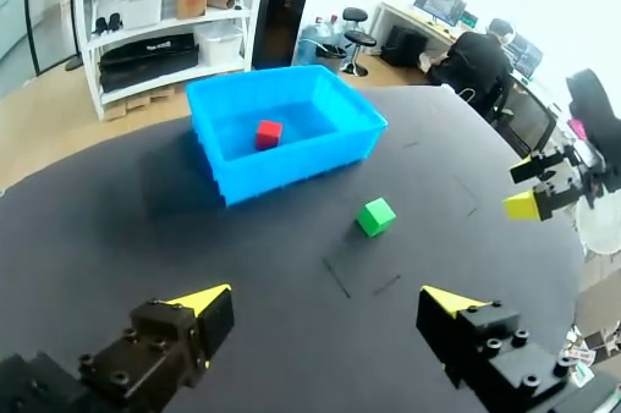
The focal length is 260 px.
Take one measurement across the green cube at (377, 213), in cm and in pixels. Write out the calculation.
True size ≈ 4.5 cm
Endpoints: (361, 230), (388, 204)
Size in the image = √((388 − 361)² + (230 − 204)²) = 37 px
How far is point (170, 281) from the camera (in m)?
0.21
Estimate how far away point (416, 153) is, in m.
0.43
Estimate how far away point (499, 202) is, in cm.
41.9
